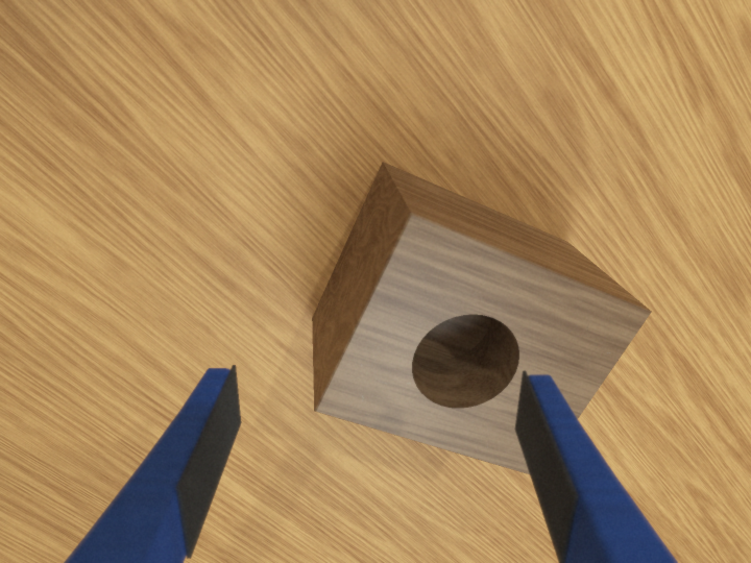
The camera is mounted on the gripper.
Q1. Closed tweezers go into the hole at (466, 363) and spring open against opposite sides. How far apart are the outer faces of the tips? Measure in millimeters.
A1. 35

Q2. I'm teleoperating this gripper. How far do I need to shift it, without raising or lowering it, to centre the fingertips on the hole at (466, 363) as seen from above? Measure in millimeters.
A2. 41

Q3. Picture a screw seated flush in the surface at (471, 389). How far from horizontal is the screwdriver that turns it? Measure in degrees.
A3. 0

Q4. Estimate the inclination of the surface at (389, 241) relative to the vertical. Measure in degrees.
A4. 0

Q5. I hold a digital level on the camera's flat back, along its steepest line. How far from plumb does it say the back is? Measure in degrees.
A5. 65

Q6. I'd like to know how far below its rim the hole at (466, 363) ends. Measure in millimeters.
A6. 30

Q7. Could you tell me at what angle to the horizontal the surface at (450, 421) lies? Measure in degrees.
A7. 0

